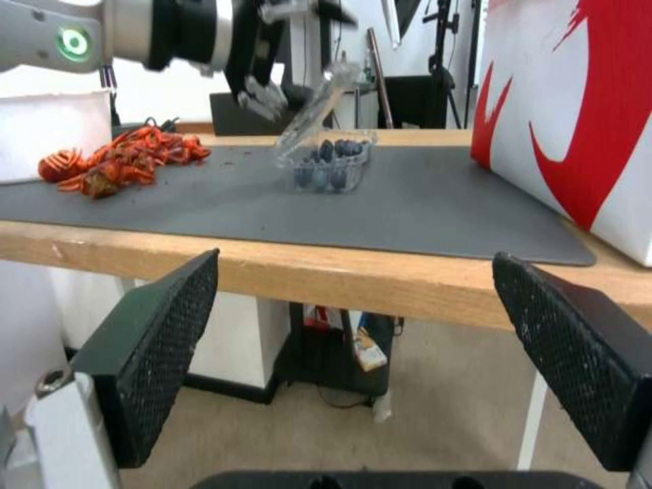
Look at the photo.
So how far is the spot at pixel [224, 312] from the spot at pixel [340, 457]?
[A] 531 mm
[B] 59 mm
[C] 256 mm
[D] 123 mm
A
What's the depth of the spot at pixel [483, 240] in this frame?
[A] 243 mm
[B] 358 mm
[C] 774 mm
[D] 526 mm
A
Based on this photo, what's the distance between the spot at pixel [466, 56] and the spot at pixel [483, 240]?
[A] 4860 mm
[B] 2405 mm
B
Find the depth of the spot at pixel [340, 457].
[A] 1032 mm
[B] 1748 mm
A
